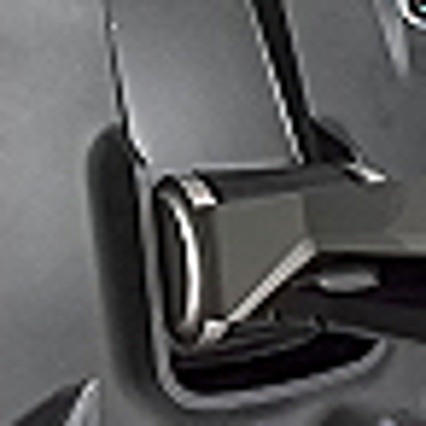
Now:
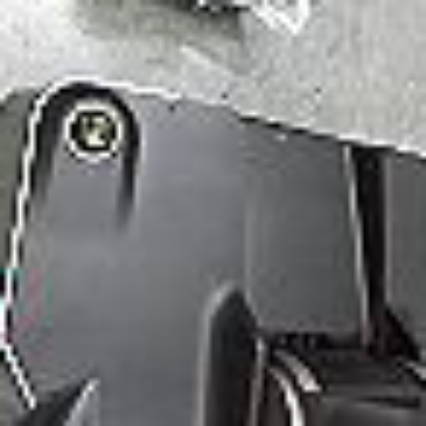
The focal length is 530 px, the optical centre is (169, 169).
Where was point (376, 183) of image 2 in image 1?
[277, 1]
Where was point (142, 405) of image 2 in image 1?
[17, 269]
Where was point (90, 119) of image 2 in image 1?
out of view
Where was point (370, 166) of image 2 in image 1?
out of view
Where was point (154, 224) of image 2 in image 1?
out of view
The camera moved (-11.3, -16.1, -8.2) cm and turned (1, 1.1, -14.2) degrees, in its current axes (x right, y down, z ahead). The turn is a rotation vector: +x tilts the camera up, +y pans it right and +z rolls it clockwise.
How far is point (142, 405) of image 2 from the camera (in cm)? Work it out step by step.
Same point in image 1: (17, 269)
Lens distortion: small
Without the rotation = (17, 269) rotated by (-1, -1.1, 14.2) degrees = (-16, 237)
Shift in y = 237 - 405 = -168 px
Pixels from centre = 237 - 169 = 68 px
Depth = (focal length · move down - pixels from centre · move ahead) / shift = (530 · (-16.1) - 68 · (-8.2)) / (-168) = (-8533 - (-557.6)) / (-168) = -7975.4 / (-168) = 47.5 cm
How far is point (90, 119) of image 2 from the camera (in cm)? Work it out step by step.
Same point in image 1: out of view, so can't triangulate
Depth ≈ 48.8 cm
